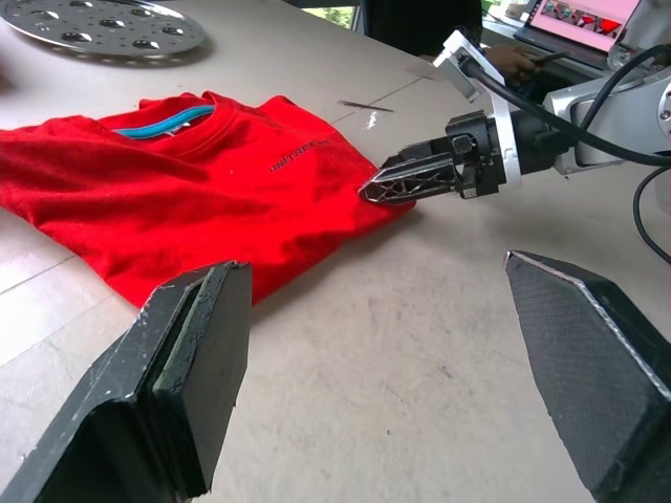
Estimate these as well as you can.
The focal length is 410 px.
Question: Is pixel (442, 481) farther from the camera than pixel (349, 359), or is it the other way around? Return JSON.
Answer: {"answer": "pixel (349, 359)"}

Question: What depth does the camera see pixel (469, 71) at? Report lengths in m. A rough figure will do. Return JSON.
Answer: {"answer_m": 0.25}

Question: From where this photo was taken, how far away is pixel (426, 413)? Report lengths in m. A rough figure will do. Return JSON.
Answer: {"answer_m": 0.19}

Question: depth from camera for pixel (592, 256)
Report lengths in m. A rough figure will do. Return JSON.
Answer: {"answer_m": 0.33}

